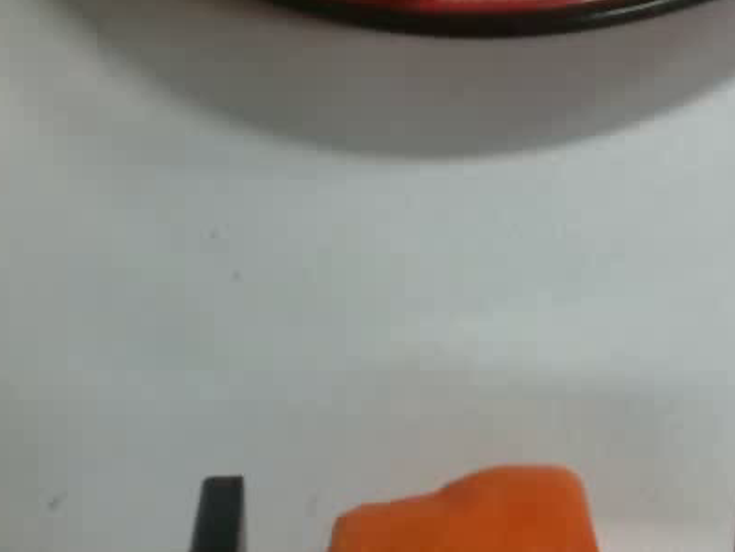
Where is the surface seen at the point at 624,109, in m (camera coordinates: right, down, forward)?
(0.056, -0.037, 0.250)

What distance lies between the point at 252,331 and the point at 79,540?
0.191 ft

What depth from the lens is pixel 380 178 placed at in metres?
0.248

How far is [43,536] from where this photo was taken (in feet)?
0.771

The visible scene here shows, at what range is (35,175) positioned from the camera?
9.93 inches

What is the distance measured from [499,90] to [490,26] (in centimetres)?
2.8

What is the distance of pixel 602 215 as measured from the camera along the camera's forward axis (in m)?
0.245

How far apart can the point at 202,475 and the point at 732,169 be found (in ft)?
0.433

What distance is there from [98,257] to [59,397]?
32 mm

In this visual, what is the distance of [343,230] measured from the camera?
24.6cm

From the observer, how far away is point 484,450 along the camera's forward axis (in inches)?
9.28

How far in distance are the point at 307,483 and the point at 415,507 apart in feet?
0.156

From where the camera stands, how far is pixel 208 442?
0.238 metres

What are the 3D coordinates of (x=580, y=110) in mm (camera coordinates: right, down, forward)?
(47, -36, 250)

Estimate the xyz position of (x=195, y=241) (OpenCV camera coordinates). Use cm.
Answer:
(-3.9, -0.8, 24.7)

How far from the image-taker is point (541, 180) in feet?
0.811

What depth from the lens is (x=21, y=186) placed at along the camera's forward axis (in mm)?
252

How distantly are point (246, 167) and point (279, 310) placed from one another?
0.111ft
